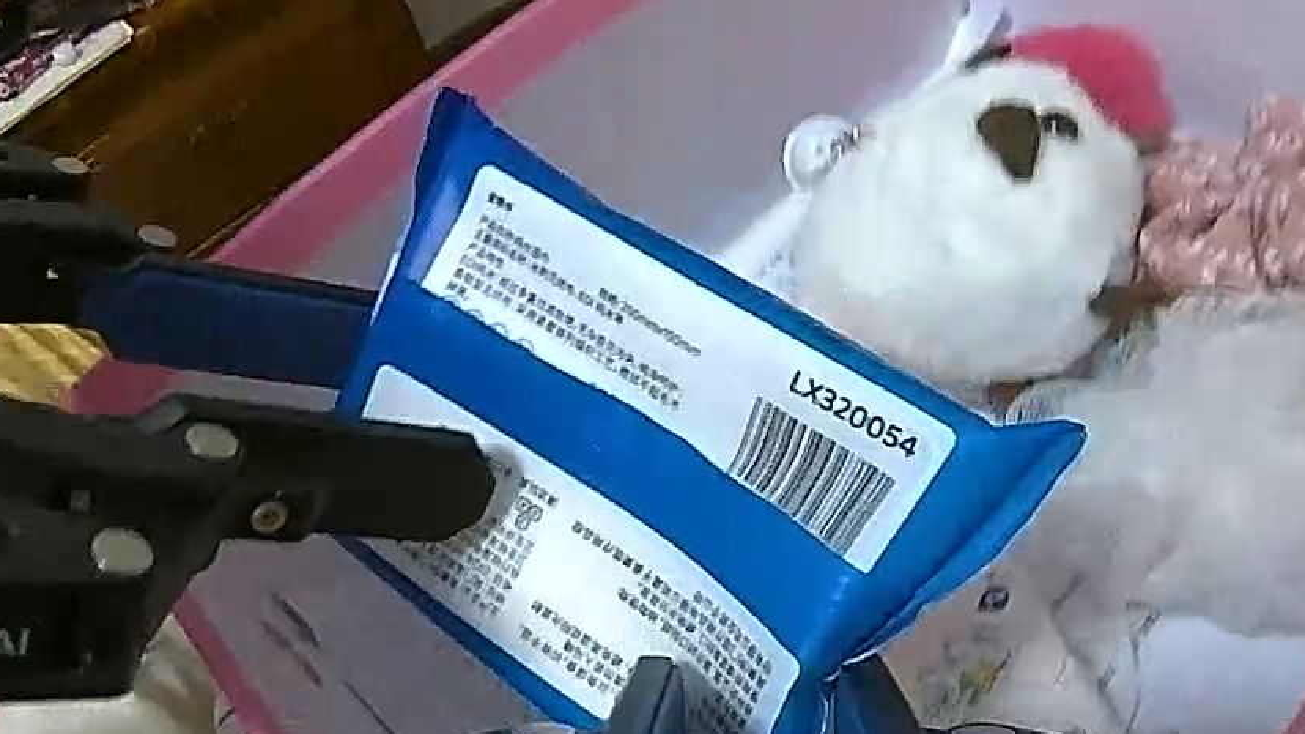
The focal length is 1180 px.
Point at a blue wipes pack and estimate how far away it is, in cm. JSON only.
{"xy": [724, 493], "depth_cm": 16.0}
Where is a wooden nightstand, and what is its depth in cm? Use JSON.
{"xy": [287, 44], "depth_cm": 89.8}
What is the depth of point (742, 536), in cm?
15.9
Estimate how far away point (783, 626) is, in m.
0.16
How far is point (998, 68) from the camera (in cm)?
25.6
